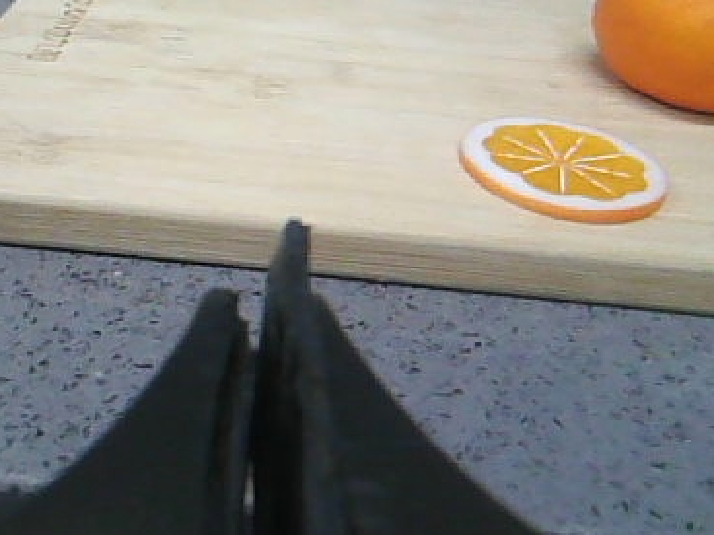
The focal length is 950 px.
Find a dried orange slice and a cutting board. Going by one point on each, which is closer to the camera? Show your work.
Dried orange slice: at (557, 168), depth ≈ 27.5 cm
Cutting board: at (168, 100), depth ≈ 30.5 cm
Comparison: 27.5 < 30.5
Closer: dried orange slice
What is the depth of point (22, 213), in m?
0.251
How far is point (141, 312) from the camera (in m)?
0.235
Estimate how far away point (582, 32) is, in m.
0.392
